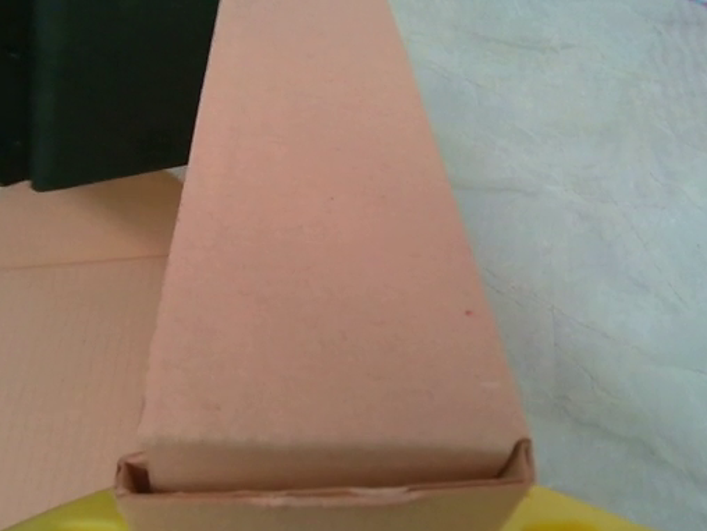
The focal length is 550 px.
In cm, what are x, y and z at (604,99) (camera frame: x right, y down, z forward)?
(14.0, -9.2, 32.0)

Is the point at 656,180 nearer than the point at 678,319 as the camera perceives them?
No

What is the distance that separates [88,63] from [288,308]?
0.077 metres

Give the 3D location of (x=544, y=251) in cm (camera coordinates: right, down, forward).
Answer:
(8.2, -0.6, 24.4)

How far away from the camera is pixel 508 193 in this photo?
0.264 m

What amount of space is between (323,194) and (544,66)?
0.998 ft

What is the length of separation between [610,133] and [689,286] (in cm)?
10.0

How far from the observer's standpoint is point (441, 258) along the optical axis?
71 millimetres

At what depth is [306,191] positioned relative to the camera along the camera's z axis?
0.076m

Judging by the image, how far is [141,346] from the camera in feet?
0.603

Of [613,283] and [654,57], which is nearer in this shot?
[613,283]

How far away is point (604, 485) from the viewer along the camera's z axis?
0.182 meters

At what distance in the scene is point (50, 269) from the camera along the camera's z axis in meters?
0.200

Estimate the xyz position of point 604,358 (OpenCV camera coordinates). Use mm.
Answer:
(95, 36, 213)

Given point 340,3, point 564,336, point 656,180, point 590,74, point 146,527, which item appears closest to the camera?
point 146,527

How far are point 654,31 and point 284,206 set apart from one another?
0.391 metres

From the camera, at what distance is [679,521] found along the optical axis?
0.582ft

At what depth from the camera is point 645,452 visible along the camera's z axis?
0.626ft

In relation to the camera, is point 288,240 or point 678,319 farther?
point 678,319

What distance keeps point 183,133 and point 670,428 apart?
0.189 metres

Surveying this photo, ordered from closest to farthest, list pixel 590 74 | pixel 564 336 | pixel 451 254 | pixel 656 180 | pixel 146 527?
pixel 146 527 → pixel 451 254 → pixel 564 336 → pixel 656 180 → pixel 590 74

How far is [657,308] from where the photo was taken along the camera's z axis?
231 millimetres

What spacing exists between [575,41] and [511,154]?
128 mm
